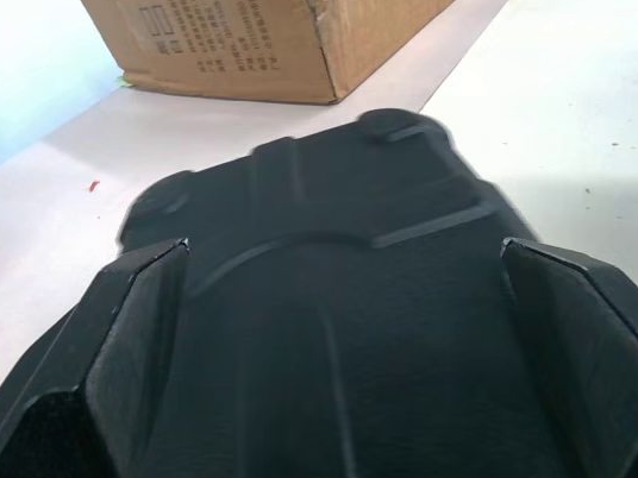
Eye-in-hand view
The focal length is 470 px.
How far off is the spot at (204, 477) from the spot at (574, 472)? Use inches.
2.3 inches
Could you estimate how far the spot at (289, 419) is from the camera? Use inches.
3.2 inches
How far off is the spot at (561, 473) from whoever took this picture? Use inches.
2.8 inches
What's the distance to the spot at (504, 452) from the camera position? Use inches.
2.9 inches
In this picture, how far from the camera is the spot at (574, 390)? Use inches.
3.0 inches
